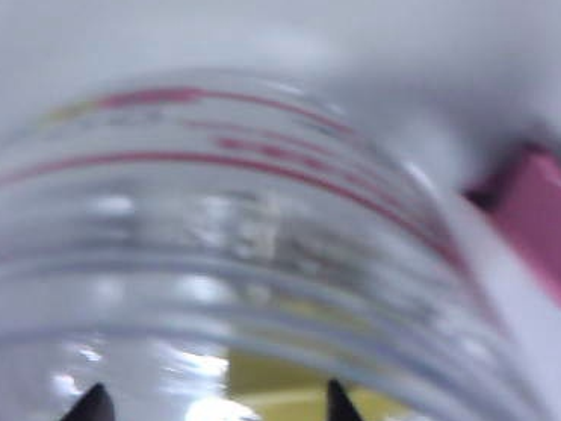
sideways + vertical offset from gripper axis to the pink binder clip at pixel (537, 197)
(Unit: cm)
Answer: Needs 5.0cm right and 1.0cm up to point at the pink binder clip at pixel (537, 197).
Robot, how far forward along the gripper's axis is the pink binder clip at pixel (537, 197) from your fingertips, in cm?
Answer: 3.2cm along the approach axis.
